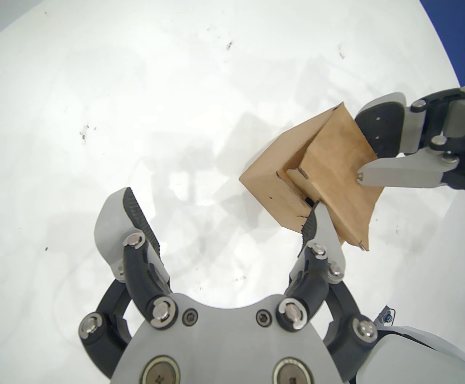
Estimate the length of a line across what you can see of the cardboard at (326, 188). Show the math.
True span: about 10.6 cm
Edge pixels: (285, 227), (371, 148)
Apparent span = sqrt((371 - 285)^2 + (227 - 148)^2) = 117 px
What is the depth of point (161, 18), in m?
0.165
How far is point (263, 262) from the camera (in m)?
0.208
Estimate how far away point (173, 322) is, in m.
0.057
